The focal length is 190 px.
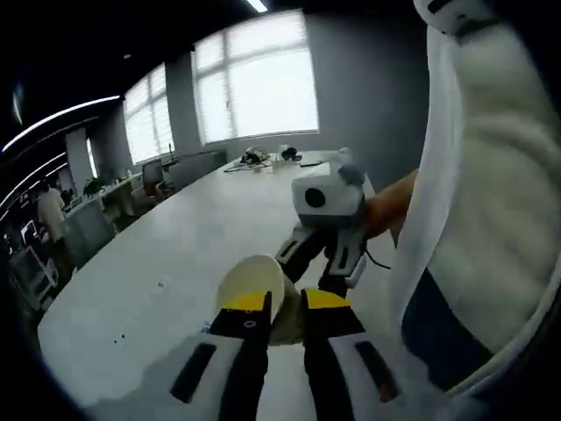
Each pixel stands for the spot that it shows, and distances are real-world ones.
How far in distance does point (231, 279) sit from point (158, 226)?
76.8 centimetres

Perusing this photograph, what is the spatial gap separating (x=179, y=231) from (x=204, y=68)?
8.738 feet

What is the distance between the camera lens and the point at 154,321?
0.282 m

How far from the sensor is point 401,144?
1.842 m

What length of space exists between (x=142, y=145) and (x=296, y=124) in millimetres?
3293

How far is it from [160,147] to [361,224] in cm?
379.4

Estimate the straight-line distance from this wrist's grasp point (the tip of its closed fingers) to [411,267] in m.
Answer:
0.178

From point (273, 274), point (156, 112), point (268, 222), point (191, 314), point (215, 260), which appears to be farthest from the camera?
point (156, 112)

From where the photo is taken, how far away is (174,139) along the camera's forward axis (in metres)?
2.555

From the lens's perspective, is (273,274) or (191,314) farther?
(191,314)

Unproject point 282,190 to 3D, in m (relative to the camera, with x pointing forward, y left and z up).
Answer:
(0.879, 0.018, 0.083)

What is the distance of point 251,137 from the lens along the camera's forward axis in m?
2.308

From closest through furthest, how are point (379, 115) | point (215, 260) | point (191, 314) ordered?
point (191, 314) < point (215, 260) < point (379, 115)

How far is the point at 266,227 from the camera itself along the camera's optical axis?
605 millimetres

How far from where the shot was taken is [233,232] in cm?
59.4

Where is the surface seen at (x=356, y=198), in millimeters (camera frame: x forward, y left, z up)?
(181, -72, 10)

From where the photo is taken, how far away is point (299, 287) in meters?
0.377

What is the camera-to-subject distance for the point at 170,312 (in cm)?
31.3

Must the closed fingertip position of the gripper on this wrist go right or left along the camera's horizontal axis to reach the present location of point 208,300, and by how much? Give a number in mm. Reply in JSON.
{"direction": "left", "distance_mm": 174}

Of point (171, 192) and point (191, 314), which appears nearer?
point (191, 314)

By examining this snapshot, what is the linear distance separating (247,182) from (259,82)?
173.5cm

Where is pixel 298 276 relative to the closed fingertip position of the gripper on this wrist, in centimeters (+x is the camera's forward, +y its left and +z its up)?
(8.4, -1.7, -3.0)

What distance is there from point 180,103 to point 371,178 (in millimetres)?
3052

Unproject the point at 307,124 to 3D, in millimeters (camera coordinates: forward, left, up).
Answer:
(2108, -255, 1024)

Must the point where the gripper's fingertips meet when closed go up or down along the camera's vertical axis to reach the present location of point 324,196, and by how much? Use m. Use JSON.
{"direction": "up", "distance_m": 0.062}

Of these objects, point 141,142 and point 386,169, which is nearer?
point 386,169

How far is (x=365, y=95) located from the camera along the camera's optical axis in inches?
67.58
